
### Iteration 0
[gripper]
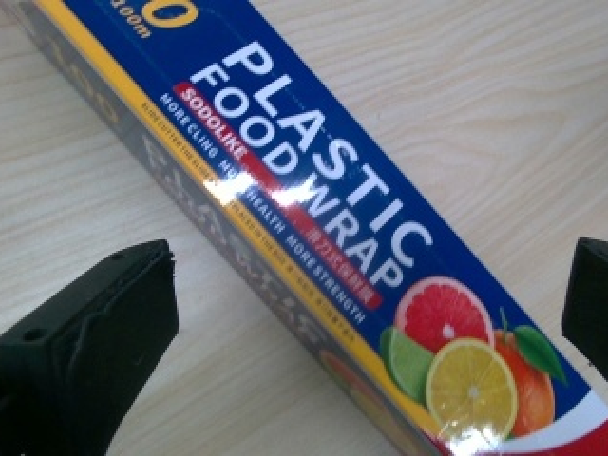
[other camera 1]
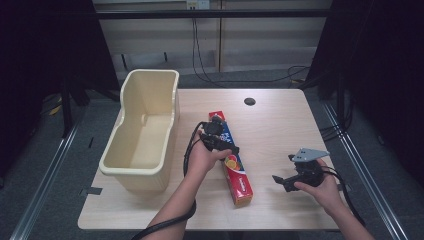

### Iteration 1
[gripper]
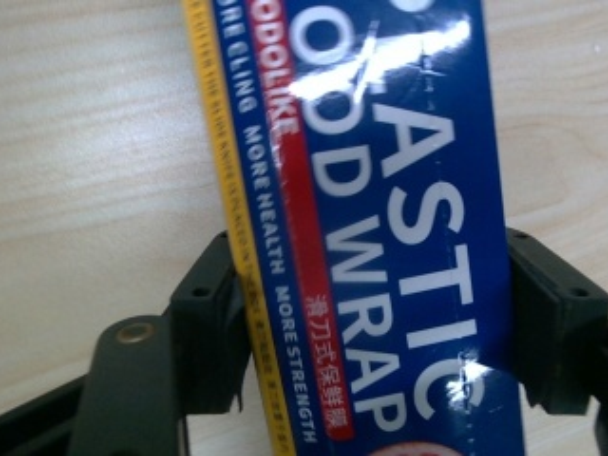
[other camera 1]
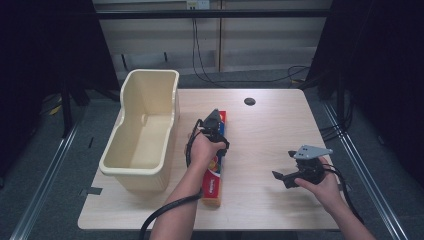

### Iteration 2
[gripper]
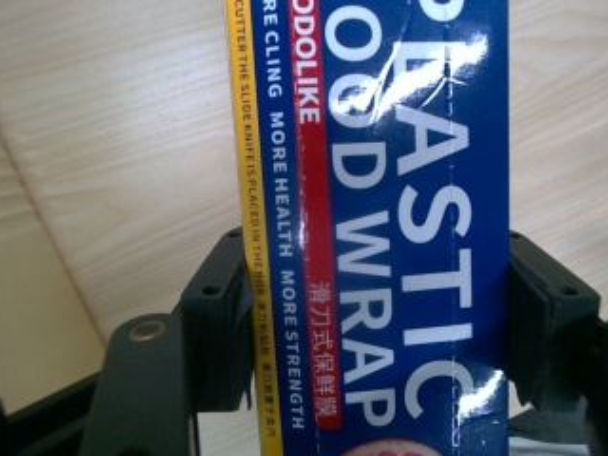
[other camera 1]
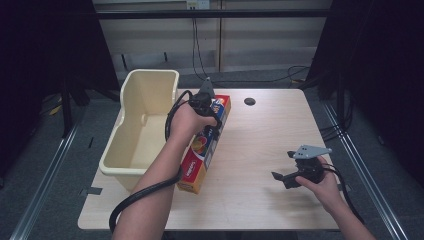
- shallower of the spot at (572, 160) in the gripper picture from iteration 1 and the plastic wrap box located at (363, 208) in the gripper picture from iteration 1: The plastic wrap box located at (363, 208) in the gripper picture from iteration 1
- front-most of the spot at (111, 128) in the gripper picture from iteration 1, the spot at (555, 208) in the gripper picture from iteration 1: The spot at (111, 128) in the gripper picture from iteration 1
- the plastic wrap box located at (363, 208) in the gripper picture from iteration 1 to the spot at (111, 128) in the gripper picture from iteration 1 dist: 7.9 cm
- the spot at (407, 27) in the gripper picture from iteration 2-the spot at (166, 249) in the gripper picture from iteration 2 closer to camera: The spot at (407, 27) in the gripper picture from iteration 2
